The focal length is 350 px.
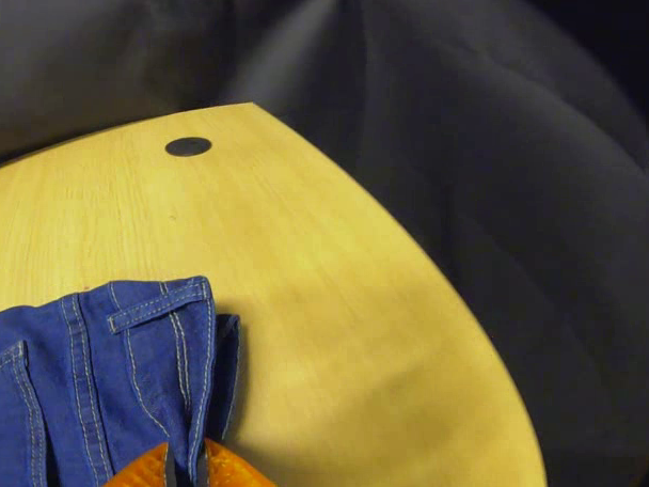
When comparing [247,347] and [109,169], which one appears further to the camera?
[109,169]

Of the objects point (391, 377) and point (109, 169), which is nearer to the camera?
point (391, 377)

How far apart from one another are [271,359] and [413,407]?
3.97 inches

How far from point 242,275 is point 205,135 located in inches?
10.15

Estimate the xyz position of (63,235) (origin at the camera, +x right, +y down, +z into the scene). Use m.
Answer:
(-0.230, -0.018, 0.247)

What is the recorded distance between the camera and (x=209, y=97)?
0.486 meters

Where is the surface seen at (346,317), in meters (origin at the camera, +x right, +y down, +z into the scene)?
(0.016, 0.055, 0.231)

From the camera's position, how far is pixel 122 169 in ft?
1.085

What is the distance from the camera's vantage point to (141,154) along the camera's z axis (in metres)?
0.357

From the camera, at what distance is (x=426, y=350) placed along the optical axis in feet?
0.746

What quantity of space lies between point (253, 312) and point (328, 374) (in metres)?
0.068

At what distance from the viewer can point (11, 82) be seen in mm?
268

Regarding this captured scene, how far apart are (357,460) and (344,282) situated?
0.138m

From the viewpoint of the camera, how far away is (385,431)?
0.180 meters

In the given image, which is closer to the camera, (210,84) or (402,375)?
(402,375)

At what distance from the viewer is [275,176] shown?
1.127 ft

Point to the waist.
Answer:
[201, 359]

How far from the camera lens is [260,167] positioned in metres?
0.354
